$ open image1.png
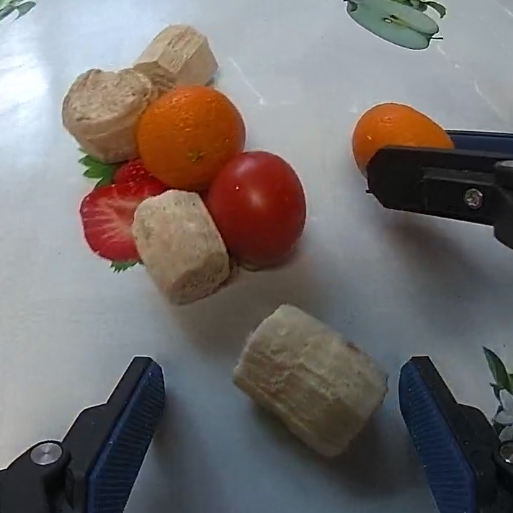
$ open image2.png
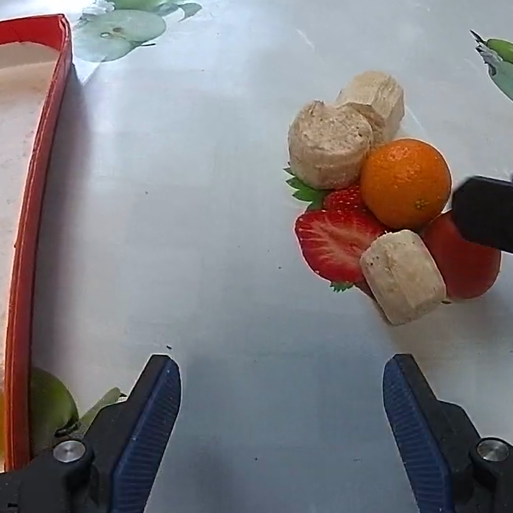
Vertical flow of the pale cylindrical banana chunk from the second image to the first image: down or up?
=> down
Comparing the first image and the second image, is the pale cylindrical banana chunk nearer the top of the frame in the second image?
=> yes
